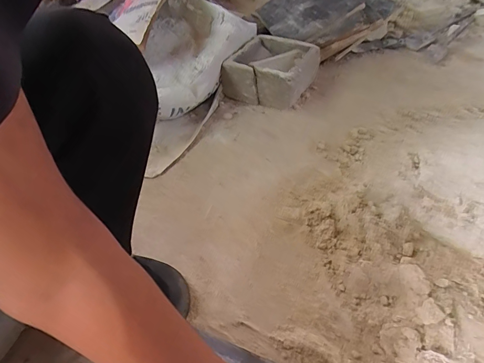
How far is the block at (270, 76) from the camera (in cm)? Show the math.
Endpoints: (221, 72), (317, 72)
True size ~ 26.3 cm
Apparent size = 317 - 221 = 96 px
Focal length ~ 350 px
Depth = focal length * true size / apparent size = 350 * 26.3 / 96 = 95.9 cm
